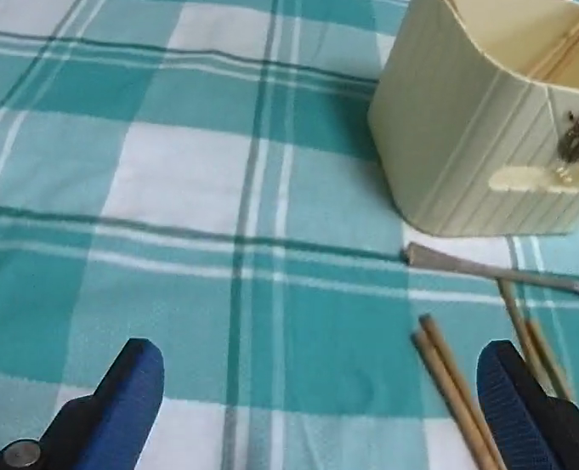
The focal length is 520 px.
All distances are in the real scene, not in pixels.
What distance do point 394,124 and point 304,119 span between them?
0.214 feet

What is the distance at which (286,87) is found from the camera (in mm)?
372

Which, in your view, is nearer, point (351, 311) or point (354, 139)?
point (351, 311)

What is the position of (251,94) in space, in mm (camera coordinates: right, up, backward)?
(-27, 98, -359)

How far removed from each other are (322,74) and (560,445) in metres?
0.354

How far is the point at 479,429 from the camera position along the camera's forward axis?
23.7 cm

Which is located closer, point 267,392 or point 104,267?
point 267,392

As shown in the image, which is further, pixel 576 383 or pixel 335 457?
pixel 576 383

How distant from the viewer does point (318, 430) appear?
228 mm

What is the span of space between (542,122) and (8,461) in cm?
25.9

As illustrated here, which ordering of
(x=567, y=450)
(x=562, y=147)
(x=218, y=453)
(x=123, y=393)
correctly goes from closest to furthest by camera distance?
(x=567, y=450)
(x=123, y=393)
(x=218, y=453)
(x=562, y=147)

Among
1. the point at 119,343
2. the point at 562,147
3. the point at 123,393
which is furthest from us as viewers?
the point at 562,147

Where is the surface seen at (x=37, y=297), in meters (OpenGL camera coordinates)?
(-0.125, -0.032, -0.238)

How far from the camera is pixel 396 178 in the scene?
12.56 inches

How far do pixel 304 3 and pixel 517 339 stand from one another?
13.65 inches

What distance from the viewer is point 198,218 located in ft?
0.941

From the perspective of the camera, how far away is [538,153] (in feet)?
0.849

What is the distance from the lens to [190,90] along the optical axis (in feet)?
1.146

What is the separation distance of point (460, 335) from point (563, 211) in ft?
0.386

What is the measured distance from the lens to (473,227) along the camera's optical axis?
0.309 meters

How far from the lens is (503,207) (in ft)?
0.974

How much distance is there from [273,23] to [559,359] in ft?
1.125

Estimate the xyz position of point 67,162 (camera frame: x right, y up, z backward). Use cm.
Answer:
(-13.2, 4.2, -29.1)
